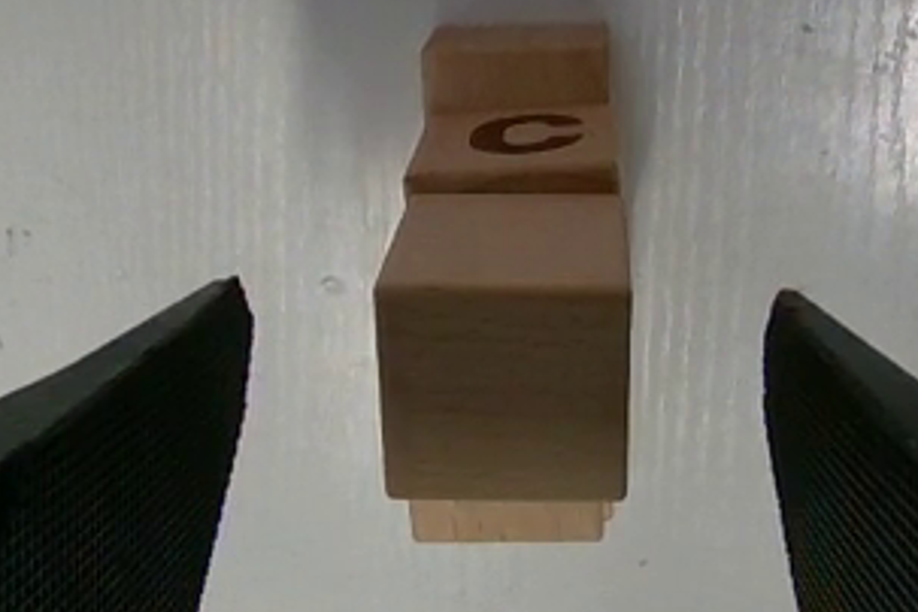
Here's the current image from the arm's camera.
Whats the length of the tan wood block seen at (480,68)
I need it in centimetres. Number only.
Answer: 2.9
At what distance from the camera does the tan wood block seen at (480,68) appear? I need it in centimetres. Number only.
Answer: 18.7
